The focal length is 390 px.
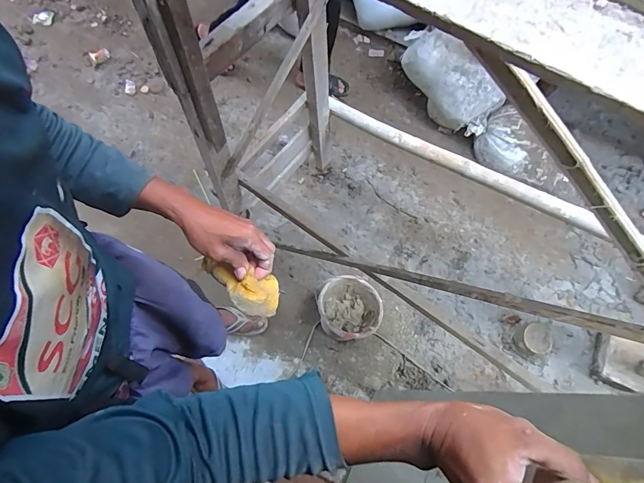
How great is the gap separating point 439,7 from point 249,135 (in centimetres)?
72.6

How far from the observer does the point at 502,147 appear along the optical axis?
1.688m

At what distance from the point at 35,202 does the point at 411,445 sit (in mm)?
350

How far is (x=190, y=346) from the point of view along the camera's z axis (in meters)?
0.950

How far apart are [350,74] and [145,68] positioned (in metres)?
1.004

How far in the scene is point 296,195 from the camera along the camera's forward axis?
172.3cm

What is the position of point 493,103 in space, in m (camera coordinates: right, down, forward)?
(0.735, -0.593, 1.658)

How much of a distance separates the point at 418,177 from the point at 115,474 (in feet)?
5.404

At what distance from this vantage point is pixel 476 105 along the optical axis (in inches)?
65.50

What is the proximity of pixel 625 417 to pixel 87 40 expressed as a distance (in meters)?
2.496

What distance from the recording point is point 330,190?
1732 mm

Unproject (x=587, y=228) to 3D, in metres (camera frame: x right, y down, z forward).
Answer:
(0.759, -0.038, 1.108)

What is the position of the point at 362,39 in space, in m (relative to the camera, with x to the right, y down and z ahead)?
(0.208, -1.036, 1.984)

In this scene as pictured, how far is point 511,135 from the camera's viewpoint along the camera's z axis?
166.3cm

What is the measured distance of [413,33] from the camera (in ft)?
5.725

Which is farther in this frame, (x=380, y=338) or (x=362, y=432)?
(x=380, y=338)

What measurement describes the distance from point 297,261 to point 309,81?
72.9cm

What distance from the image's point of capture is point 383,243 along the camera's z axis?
1.637 metres

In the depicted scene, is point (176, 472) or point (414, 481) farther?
point (414, 481)

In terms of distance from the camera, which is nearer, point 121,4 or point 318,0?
point 318,0

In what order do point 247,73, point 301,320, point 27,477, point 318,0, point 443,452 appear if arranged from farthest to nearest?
1. point 247,73
2. point 301,320
3. point 318,0
4. point 443,452
5. point 27,477

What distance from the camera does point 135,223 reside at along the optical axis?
148.6 cm

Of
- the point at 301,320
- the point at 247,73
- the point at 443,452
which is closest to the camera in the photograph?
the point at 443,452
